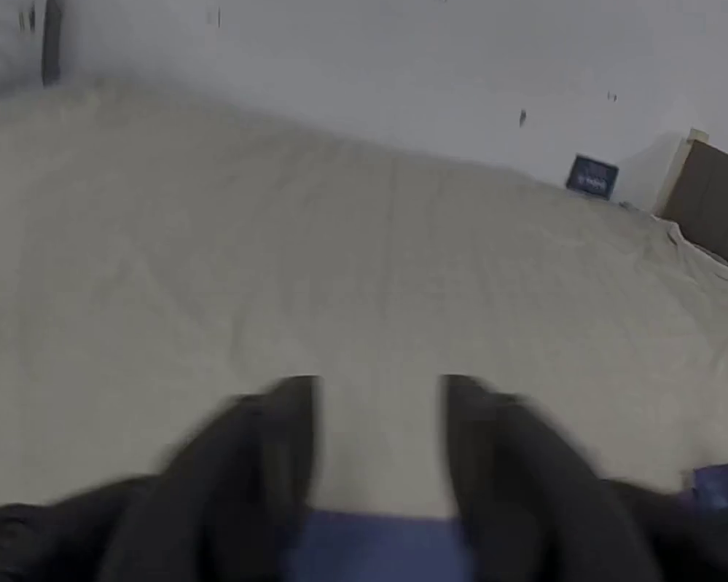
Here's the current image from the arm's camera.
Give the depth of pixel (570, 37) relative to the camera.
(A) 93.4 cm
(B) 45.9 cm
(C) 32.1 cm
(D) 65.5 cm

(A) 93.4 cm

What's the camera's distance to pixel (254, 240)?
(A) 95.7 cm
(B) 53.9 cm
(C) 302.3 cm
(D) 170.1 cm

(B) 53.9 cm

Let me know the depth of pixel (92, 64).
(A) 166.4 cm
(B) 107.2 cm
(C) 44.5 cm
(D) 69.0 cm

(B) 107.2 cm

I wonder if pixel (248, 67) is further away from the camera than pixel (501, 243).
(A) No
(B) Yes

(B) Yes

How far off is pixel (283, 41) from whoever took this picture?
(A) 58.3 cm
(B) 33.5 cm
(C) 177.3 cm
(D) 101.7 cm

(D) 101.7 cm

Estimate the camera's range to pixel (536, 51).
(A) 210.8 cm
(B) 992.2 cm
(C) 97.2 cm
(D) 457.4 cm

(C) 97.2 cm

